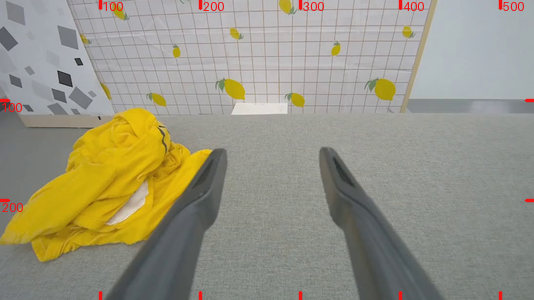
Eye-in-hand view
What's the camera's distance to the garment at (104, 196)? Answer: Approx. 0.238 m
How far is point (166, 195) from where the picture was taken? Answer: Approx. 0.269 m
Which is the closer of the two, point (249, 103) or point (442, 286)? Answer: Point (442, 286)
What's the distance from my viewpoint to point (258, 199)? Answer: Approx. 0.280 m
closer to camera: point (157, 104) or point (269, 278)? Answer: Point (269, 278)
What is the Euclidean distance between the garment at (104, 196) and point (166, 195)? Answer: Approx. 0.060 m
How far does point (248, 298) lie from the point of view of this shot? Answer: Approx. 0.203 m
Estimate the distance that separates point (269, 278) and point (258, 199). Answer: Approx. 0.088 m
